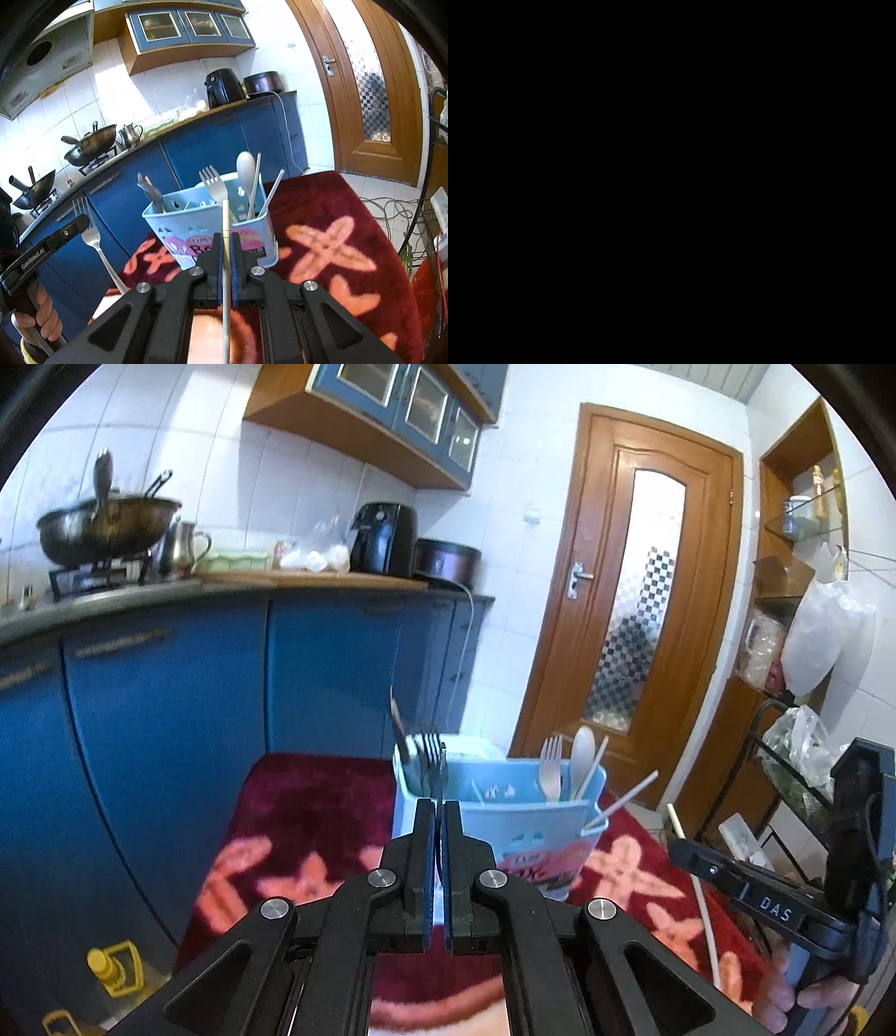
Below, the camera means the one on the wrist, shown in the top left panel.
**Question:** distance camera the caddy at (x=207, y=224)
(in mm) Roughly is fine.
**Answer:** 224 millimeters

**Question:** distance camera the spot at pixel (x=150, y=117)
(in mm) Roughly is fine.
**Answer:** 1054 millimeters

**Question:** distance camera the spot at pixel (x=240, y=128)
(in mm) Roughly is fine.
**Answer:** 932 millimeters

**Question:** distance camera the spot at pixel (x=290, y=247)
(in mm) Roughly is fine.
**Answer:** 274 millimeters

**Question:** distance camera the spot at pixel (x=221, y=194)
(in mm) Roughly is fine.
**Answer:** 245 millimeters

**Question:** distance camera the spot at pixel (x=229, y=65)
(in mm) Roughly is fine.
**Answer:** 1348 millimeters

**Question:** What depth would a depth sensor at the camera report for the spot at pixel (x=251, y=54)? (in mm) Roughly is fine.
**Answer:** 1249 millimeters

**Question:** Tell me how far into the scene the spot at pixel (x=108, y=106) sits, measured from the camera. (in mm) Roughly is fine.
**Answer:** 844 millimeters

